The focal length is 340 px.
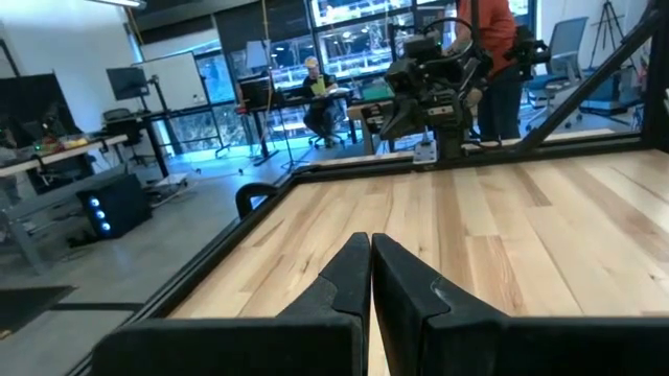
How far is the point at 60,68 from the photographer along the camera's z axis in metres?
3.977

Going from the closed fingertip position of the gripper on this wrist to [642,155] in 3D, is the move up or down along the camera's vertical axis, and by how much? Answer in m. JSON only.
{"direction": "up", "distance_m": 0.085}

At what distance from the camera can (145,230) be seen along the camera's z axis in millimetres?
3107

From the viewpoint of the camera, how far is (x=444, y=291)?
0.067m

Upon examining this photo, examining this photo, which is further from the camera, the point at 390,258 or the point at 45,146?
the point at 45,146

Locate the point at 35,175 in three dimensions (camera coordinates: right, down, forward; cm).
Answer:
(-274.6, -14.2, 303.8)

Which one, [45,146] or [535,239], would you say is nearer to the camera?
[535,239]

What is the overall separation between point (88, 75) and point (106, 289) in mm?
3365

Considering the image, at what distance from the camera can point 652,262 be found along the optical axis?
1.128 feet

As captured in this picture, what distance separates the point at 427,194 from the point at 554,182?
20.9 cm

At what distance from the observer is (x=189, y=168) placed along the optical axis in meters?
4.825

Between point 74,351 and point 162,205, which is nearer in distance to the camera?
point 74,351

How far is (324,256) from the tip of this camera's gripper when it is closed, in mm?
378

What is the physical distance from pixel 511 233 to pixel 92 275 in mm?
2911

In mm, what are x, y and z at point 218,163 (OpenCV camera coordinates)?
(-1764, -418, 5020)

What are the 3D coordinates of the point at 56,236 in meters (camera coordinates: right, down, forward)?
(-2.681, 0.429, 3.197)

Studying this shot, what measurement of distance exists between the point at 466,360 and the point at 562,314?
344 millimetres

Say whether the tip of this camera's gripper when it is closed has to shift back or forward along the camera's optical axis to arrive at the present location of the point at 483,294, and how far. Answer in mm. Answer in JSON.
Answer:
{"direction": "forward", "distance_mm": 240}

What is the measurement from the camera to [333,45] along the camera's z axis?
415.7 centimetres

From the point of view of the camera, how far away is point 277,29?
424.3 cm

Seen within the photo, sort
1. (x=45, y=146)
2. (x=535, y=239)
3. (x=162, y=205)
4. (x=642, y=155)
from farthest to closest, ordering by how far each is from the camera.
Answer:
(x=162, y=205) → (x=45, y=146) → (x=642, y=155) → (x=535, y=239)

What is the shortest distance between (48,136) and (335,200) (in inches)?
147.28

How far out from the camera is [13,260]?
296.4cm

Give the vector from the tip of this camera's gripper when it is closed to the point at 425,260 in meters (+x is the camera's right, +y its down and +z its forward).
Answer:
(0.100, 0.068, 0.316)

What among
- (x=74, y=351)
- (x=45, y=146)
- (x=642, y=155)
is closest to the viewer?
(x=642, y=155)

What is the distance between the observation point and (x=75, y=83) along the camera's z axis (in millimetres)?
4114

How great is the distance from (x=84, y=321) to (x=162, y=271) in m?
0.510
